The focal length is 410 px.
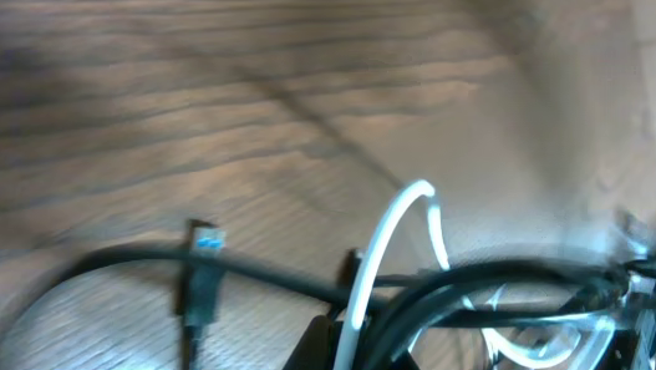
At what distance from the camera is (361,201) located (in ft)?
0.789

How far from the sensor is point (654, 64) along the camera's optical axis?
2.428 feet

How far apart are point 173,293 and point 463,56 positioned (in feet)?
0.932

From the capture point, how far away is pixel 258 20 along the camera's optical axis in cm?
20.7

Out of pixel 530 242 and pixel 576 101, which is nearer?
pixel 530 242

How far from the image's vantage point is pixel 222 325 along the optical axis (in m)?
0.179

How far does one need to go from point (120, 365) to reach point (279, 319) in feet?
0.230

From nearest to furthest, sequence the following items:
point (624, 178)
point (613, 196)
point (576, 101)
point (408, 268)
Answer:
point (408, 268) → point (576, 101) → point (613, 196) → point (624, 178)

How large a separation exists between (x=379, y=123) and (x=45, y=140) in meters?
0.173

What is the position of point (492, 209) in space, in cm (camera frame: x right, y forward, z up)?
(14.0, 33.7, -2.1)

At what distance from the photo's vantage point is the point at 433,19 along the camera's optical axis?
1.012 ft

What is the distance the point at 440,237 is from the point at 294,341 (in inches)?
5.30

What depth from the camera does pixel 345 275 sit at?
226 mm

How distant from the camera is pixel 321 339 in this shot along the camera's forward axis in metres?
0.078

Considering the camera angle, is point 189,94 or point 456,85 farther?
point 456,85

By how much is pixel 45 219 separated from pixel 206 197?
0.058m

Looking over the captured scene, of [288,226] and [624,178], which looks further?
[624,178]

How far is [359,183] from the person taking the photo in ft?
0.789

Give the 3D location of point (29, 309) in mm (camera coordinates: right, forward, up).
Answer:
(-99, 138, -42)

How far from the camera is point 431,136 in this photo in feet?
0.956

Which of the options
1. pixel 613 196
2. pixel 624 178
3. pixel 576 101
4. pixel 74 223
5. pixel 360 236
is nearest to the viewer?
pixel 74 223

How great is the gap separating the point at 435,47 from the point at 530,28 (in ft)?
0.642

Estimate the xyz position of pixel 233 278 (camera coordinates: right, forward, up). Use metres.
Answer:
(-0.043, 0.185, -0.042)
